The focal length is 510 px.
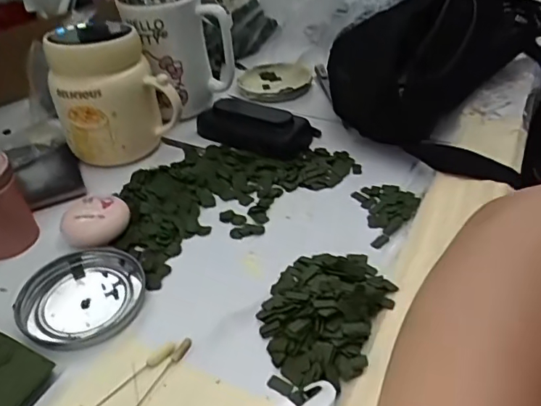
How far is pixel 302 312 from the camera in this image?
0.302 meters

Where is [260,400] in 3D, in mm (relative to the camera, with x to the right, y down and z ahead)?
(-5, 106, 276)

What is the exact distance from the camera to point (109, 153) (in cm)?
44.5

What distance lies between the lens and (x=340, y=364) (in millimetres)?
282

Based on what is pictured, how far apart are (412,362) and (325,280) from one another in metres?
0.118

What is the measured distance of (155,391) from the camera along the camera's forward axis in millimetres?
282

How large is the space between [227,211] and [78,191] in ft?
0.419

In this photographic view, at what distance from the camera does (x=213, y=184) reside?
42.5 cm

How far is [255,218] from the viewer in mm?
390

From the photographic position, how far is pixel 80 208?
14.89 inches

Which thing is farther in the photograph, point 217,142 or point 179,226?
point 217,142

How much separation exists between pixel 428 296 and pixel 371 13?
11.83 inches

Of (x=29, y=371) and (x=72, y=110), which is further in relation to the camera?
(x=72, y=110)

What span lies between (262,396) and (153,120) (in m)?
0.273

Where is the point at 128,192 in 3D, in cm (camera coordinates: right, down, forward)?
(-11.4, -0.8, 41.5)

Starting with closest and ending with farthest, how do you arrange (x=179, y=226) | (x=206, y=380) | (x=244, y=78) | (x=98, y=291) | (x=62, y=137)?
(x=206, y=380)
(x=98, y=291)
(x=179, y=226)
(x=62, y=137)
(x=244, y=78)

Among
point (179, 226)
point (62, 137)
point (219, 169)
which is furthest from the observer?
point (62, 137)

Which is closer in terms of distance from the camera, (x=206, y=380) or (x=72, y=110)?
(x=206, y=380)

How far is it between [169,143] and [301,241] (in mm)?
191

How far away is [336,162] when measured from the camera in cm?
43.9

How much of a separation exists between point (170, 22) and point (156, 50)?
31mm

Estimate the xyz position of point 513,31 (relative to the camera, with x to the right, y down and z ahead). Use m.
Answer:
(0.248, -0.175, 0.524)

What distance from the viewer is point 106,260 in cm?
36.3
